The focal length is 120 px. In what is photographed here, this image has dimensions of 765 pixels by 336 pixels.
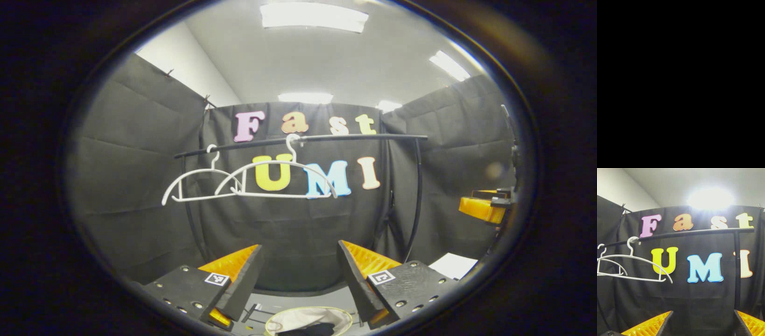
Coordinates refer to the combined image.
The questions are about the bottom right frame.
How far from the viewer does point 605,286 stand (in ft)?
3.426

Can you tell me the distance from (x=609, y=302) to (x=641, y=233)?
0.965 meters

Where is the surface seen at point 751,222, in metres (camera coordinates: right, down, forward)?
(0.723, -0.369, 1.072)

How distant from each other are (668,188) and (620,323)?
288.2cm

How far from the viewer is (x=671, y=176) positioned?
1.973m

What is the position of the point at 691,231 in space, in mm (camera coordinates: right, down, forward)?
(32, -74, 375)

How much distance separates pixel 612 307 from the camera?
1013mm

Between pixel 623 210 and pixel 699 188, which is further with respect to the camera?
pixel 699 188

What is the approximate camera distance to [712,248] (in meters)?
1.117

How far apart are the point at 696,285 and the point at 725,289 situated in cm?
26.2

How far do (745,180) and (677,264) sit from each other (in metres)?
2.280

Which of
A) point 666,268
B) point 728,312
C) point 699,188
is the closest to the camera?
point 728,312

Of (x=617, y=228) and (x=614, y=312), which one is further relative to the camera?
(x=617, y=228)

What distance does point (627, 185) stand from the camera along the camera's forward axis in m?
1.993

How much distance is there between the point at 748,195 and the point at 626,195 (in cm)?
266.9

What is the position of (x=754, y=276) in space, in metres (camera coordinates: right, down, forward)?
(0.655, 0.242, 0.914)

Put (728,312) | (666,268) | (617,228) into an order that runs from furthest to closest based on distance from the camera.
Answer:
(617,228) > (666,268) > (728,312)

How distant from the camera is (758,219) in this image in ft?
3.479

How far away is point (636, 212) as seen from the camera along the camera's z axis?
1.552 meters

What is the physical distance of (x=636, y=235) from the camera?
1412 mm

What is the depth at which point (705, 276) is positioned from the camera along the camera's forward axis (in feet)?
3.460

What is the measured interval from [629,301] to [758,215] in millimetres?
1771

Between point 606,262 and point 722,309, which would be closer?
point 722,309
